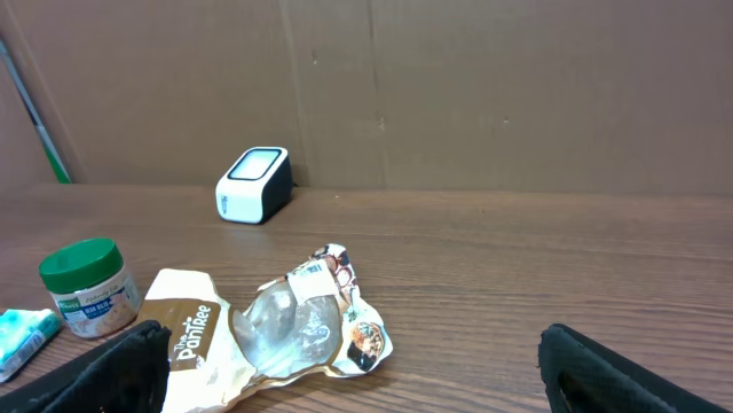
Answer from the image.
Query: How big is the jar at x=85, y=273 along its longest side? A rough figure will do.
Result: Probably 10 cm.
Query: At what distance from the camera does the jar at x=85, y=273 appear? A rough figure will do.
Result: The camera is 35 cm from the jar at x=85, y=273.
